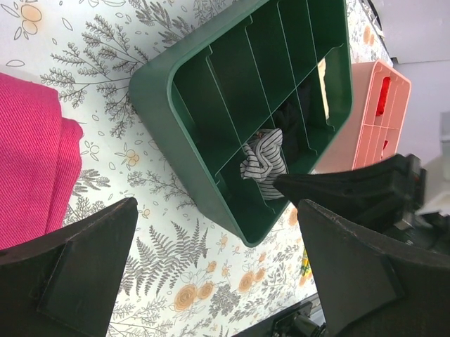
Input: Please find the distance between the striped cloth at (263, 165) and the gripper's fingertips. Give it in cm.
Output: Estimated at 18.0 cm.
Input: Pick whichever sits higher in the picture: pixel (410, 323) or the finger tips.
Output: The finger tips are higher in the picture.
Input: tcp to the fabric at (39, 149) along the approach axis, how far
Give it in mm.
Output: 47 mm more.
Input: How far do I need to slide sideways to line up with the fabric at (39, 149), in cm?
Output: 12.1 cm left to line up with the fabric at (39, 149).
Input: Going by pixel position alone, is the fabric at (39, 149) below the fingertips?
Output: No.
